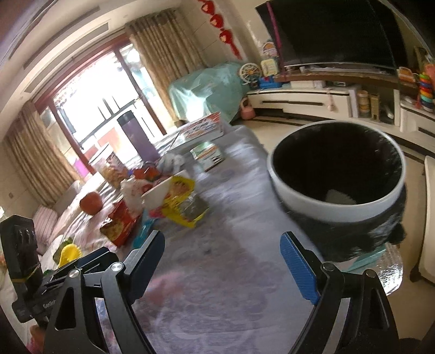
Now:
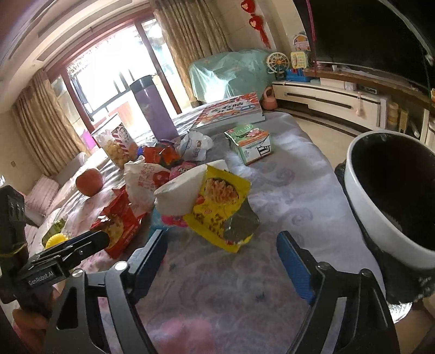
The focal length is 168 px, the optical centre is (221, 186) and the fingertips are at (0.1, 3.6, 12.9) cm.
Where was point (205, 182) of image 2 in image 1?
[171, 185]
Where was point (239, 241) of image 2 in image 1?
[195, 218]
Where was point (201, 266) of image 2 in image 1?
[173, 239]
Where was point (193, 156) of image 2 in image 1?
[169, 171]
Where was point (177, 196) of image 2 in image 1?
[154, 195]
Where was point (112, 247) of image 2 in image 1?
[117, 239]
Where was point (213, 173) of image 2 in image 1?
[176, 178]
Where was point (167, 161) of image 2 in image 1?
[150, 177]
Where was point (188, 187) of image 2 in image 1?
[161, 189]
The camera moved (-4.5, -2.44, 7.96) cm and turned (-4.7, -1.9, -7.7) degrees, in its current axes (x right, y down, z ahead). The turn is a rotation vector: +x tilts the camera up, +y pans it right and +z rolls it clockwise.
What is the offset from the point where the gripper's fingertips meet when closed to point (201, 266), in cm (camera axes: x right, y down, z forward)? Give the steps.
In image 1: (173, 239)
Lens distortion: small
With the camera's turn undone = (173, 239) rotated by (4.7, 1.9, 7.7) degrees = (174, 218)
Shift in y = 218 - 266 = -48 px
Pixels from centre = 218 - 186 = 32 px
Depth = (focal length * move down - pixels from centre * move ahead) / shift = (168 * (-2.44) - 32 * 7.96) / (-48) = (-409.92 - 254.72) / (-48) = -664.64 / (-48) = 13.8 cm
Right of the camera ≈ -1.8 cm
Down from the camera ≈ 7.1 cm
From the fingertips = (right, down, depth) - fingertips = (-1.8, 7.1, 13.8) - (0.1, 3.6, 12.9) = (-1.9, 3.5, 0.9) cm
Would closing now pinch that exact spot? no
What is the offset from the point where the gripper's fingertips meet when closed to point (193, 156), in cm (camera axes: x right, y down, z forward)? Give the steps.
In image 1: (169, 171)
Lens distortion: too large to triangulate
Depth ≈ 24.5 cm
Right of the camera = (x - centre x) * depth / focal length = (193 - 221) * 24.5 / 168 = -4.1 cm
Down from the camera = (y - centre y) * depth / focal length = (156 - 186) * 24.5 / 168 = -4.4 cm
From the fingertips = (right, down, depth) - fingertips = (-4.1, -4.4, 24.5) - (0.1, 3.6, 12.9) = (-4.2, -8.0, 11.6) cm
Would closing now pinch that exact spot? no
